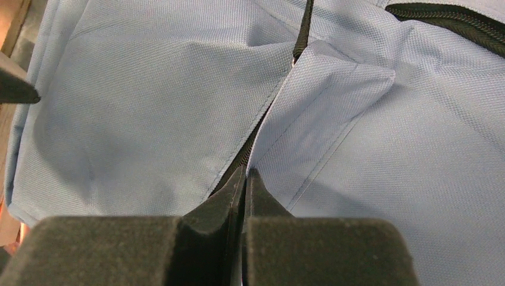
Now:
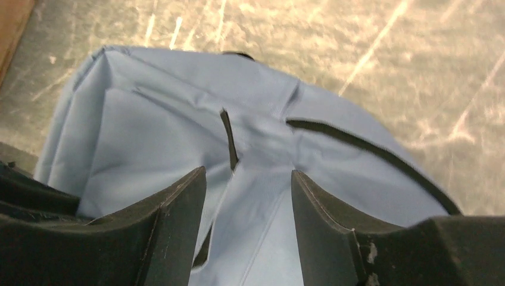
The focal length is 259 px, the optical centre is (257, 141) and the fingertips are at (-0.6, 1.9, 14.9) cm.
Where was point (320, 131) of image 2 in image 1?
[447, 29]
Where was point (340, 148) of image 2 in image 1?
[478, 60]
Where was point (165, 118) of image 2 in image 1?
out of view
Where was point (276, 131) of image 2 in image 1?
[370, 17]
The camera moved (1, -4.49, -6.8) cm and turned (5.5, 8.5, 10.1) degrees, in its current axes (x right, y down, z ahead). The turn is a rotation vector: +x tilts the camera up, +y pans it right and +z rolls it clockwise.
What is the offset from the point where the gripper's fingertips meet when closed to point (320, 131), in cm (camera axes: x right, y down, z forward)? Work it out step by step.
Same point in image 1: (447, 29)
Lens distortion: small
Corrected for the turn = (447, 29) rotated by (-5.5, -8.5, -10.1) degrees = (371, 41)
Shift in y = 41 − 131 = -90 px
Pixels from centre = 41 − 141 = -100 px
Depth = (focal length × move down − pixels from centre × move ahead) ÷ shift = (259 × (-4.49) − (-100) × (-6.8)) ÷ (-90) = (-1162.91 − 680) ÷ (-90) = -1842.91 ÷ (-90) = 20.5 cm
Right of the camera = (x − centre x) × depth ÷ focal length = (320 − 257) × 20.5 ÷ 259 = 5.0 cm
Down from the camera = (y − centre y) × depth ÷ focal length = (131 − 141) × 20.5 ÷ 259 = -0.8 cm
Offset = (right, down, depth) − fingertips = (5.0, -0.8, 20.5) − (-0.6, 1.9, 14.9) = (5.6, -2.7, 5.6) cm
If I closed now, would that point be between the fingertips? no
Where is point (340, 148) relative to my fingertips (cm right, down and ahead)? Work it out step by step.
Same point in image 1: (478, 60)
Lens distortion: small
Corrected for the turn = (478, 60) rotated by (-5.5, -8.5, -10.1) degrees = (401, 64)
Shift in y = 64 − 148 = -84 px
Pixels from centre = 64 − 141 = -77 px
Depth = (focal length × move down − pixels from centre × move ahead) ÷ shift = (259 × (-4.49) − (-77) × (-6.8)) ÷ (-84) = (-1162.91 − 523.6) ÷ (-84) = -1686.51 ÷ (-84) = 20.1 cm
Right of the camera = (x − centre x) × depth ÷ focal length = (340 − 257) × 20.1 ÷ 259 = 6.4 cm
Down from the camera = (y − centre y) × depth ÷ focal length = (148 − 141) × 20.1 ÷ 259 = 0.5 cm
Offset = (right, down, depth) − fingertips = (6.4, 0.5, 20.1) − (-0.6, 1.9, 14.9) = (7.0, -1.4, 5.2) cm
If I closed now, would that point be between the fingertips? no
